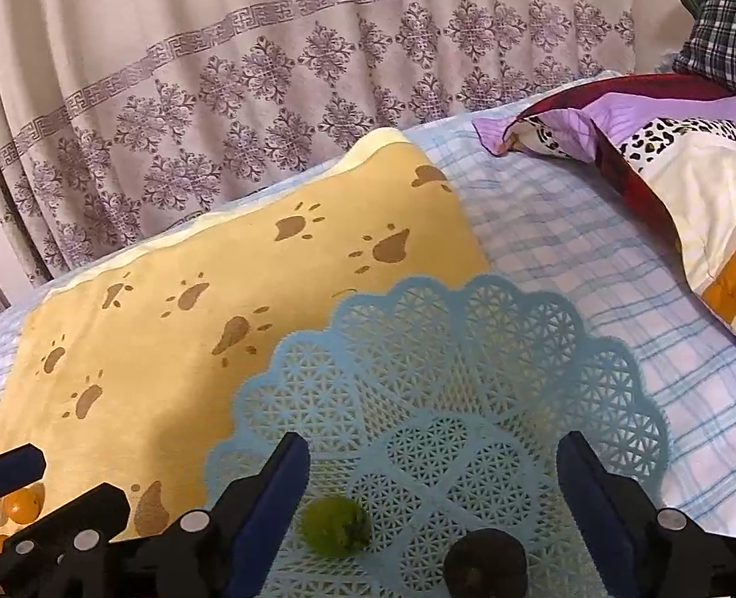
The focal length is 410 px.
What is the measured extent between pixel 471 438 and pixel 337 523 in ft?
0.277

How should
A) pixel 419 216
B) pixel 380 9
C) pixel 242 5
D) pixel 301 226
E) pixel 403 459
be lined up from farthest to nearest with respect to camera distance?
pixel 380 9 → pixel 242 5 → pixel 301 226 → pixel 419 216 → pixel 403 459

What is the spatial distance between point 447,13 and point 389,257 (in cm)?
66.7

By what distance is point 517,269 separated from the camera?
1.000 ft

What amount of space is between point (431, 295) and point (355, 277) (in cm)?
13.5

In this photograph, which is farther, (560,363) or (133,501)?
(133,501)

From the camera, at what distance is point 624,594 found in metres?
0.052

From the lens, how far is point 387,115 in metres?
0.838

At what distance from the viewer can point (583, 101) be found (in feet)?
1.083

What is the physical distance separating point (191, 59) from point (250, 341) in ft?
2.179

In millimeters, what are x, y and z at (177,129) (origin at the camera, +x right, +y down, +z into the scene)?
(-392, -341, 712)

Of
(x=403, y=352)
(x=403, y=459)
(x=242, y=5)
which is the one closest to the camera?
(x=403, y=459)

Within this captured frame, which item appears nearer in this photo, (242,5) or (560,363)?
(560,363)

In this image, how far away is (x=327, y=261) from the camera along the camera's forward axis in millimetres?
386

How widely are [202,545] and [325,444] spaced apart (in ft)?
0.538

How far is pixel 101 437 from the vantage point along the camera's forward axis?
301 millimetres

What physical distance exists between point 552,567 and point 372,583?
0.291ft

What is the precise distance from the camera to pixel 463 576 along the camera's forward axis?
0.443 ft

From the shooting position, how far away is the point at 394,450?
21.9 cm

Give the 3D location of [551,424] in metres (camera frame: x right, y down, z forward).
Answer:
(0.090, 0.062, 0.182)

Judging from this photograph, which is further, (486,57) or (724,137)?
(486,57)

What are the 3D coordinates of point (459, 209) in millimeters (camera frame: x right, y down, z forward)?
(84, -86, 374)

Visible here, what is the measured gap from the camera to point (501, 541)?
0.455ft
